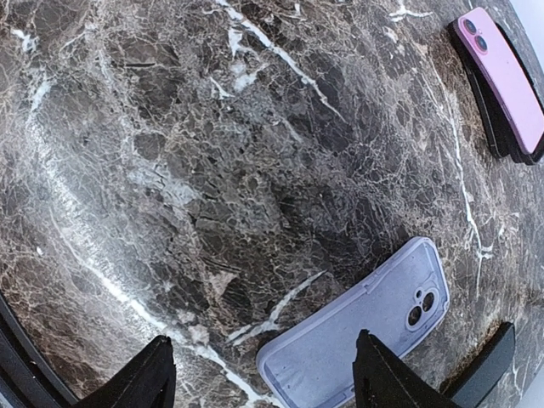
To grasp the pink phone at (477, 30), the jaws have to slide right.
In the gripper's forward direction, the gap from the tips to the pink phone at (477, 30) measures 17.3 cm.
